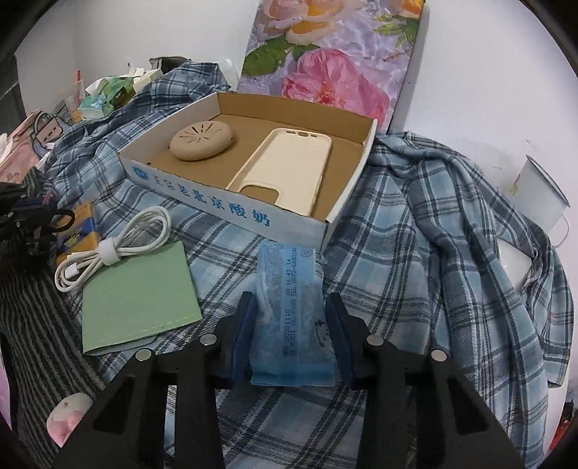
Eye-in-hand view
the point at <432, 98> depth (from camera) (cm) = 26
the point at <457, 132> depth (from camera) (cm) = 27
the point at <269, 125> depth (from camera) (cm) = 27
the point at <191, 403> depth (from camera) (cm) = 5
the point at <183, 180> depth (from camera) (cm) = 15
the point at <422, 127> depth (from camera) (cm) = 31
